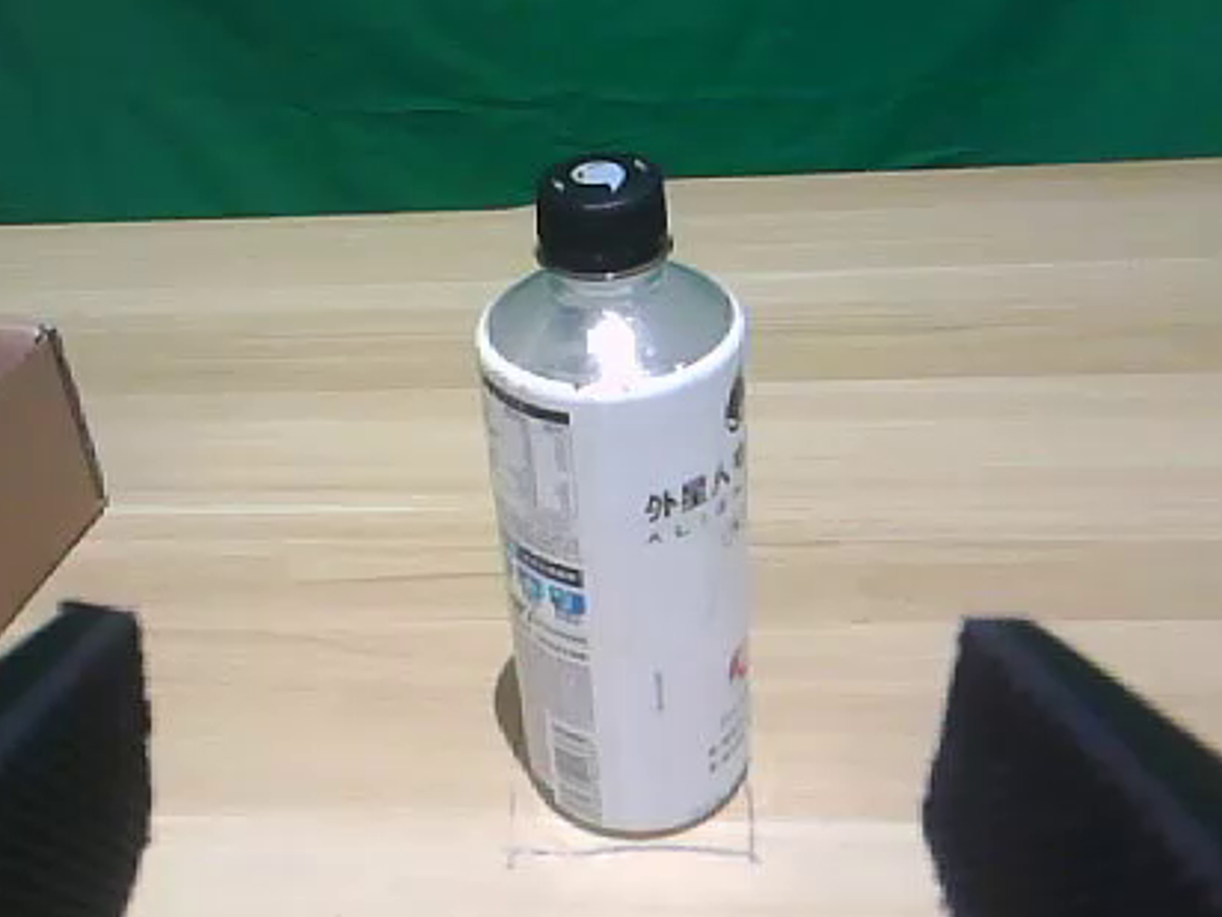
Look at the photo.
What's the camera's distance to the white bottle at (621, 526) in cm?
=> about 34.5 cm
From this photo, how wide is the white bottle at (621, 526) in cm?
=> about 6.2 cm
